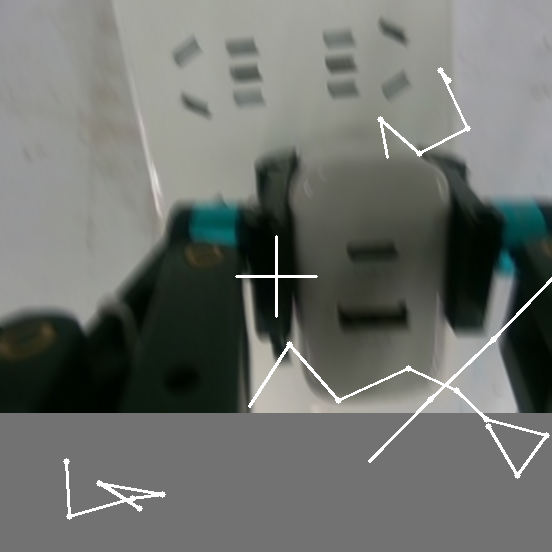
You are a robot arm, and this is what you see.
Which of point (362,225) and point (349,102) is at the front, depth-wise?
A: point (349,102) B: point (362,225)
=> B
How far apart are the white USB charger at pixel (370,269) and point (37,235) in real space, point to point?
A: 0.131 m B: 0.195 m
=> A
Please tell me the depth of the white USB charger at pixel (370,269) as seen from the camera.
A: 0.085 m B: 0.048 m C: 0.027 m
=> A
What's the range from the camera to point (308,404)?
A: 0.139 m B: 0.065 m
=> A
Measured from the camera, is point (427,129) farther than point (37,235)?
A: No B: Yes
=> A
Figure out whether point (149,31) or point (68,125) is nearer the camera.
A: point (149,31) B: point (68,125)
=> A
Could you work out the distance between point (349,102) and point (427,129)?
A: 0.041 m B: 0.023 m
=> B
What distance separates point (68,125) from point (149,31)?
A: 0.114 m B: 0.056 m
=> B
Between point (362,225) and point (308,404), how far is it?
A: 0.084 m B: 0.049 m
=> A
